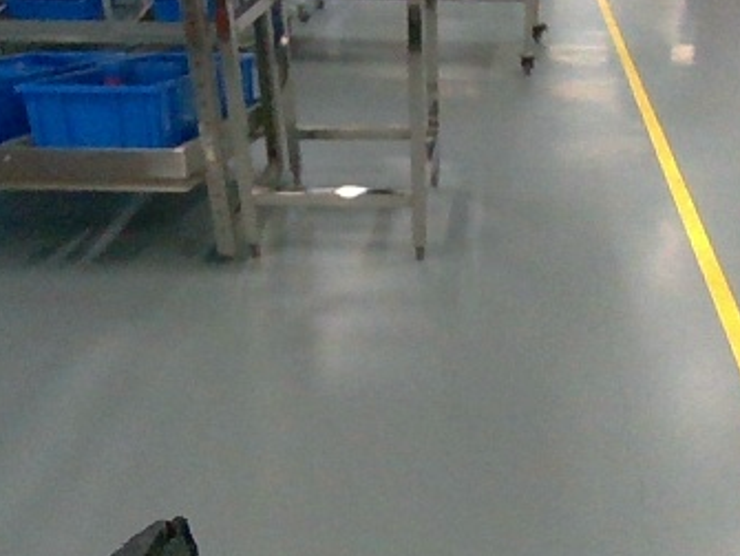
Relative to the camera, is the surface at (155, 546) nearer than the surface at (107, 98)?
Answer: yes
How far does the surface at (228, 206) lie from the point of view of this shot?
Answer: 2.46m
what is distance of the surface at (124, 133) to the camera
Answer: 2.26m
